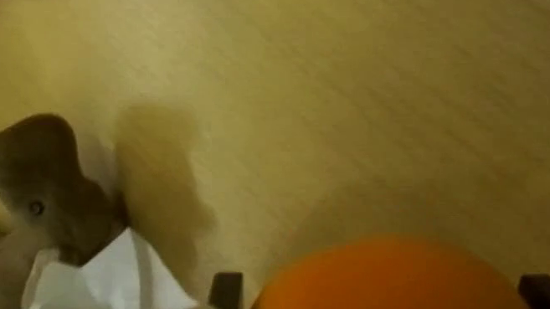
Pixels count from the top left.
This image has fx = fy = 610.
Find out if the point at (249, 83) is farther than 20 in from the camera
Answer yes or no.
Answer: No.
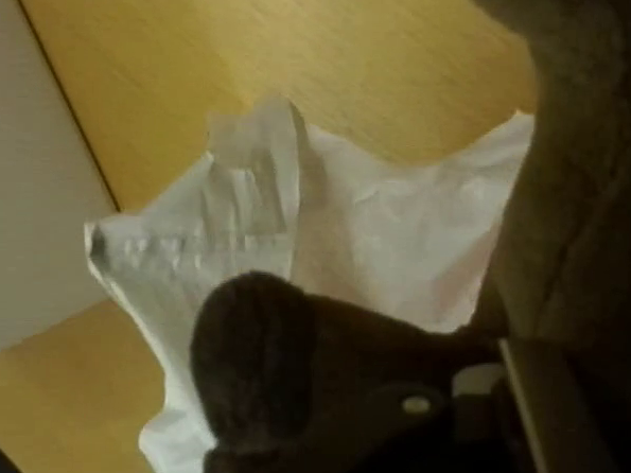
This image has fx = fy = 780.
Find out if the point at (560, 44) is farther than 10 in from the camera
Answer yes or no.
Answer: No.
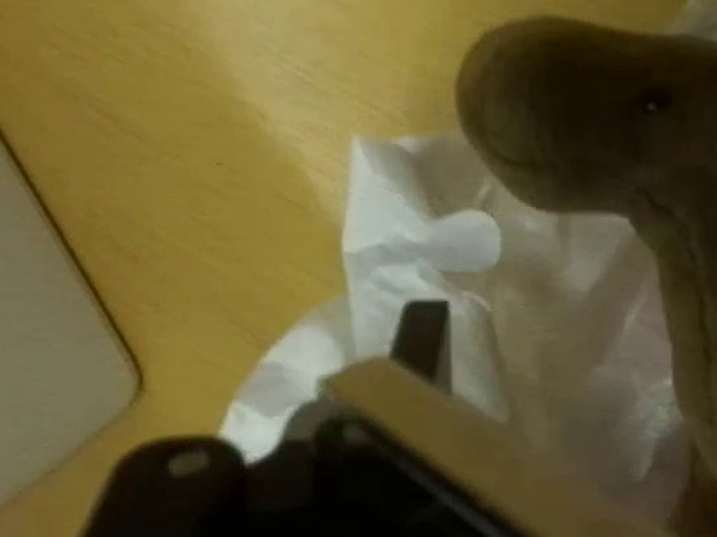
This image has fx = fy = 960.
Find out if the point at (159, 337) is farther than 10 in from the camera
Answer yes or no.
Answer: Yes.
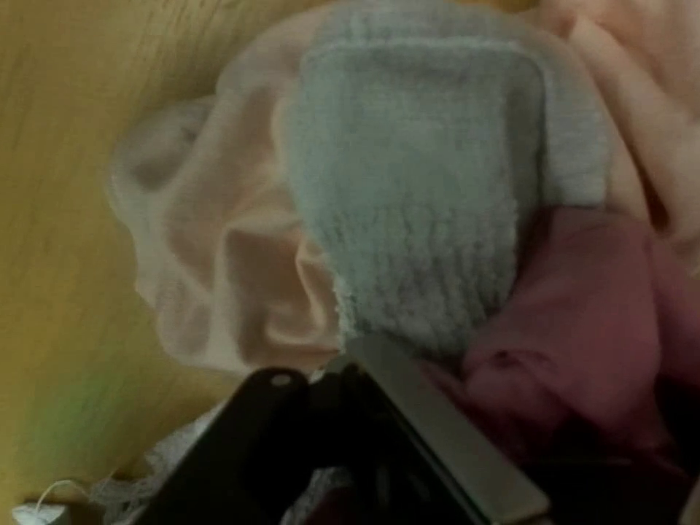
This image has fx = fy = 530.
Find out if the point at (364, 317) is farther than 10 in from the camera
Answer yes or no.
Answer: No.
